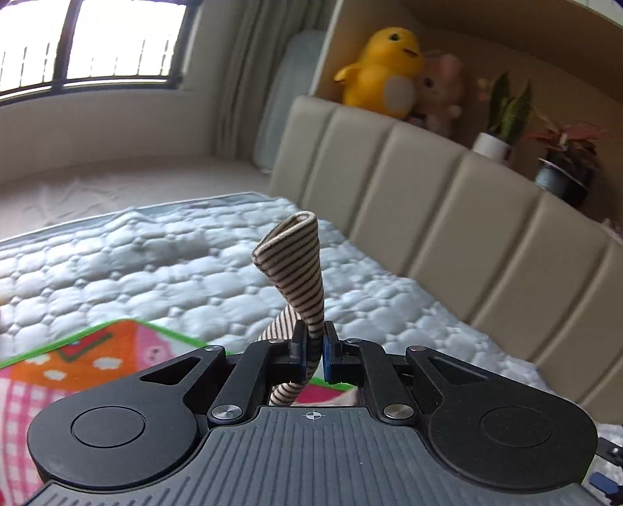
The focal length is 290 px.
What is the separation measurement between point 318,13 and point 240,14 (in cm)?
46.5

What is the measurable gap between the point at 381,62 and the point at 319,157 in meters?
0.400

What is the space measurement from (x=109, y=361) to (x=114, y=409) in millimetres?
333

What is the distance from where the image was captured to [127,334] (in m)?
0.335

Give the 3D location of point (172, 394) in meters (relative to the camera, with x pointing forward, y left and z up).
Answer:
(0.064, 0.037, -0.036)

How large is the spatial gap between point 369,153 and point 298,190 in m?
0.259

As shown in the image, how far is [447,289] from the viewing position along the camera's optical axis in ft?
1.976

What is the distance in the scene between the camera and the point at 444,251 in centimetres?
59.3

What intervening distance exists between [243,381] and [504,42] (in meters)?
1.399

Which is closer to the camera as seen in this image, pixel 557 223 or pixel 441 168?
pixel 557 223

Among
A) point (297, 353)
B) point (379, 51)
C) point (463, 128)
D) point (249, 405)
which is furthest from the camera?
point (463, 128)

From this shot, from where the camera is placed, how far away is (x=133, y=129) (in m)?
1.155

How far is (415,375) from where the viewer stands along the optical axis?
86 millimetres

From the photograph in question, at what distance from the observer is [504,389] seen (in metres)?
0.062

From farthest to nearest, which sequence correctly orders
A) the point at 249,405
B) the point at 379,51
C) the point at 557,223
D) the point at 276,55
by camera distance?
the point at 276,55 → the point at 379,51 → the point at 557,223 → the point at 249,405

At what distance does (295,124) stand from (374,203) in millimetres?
367

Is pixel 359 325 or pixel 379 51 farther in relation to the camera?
pixel 379 51

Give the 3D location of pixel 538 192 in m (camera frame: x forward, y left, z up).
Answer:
(0.448, -0.457, 0.132)

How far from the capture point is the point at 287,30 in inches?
50.03

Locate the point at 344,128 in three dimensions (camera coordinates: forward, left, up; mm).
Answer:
(719, -84, 342)

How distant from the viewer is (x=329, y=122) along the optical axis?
2.450ft

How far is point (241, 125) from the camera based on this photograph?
149.7 centimetres

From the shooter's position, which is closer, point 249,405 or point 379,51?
point 249,405
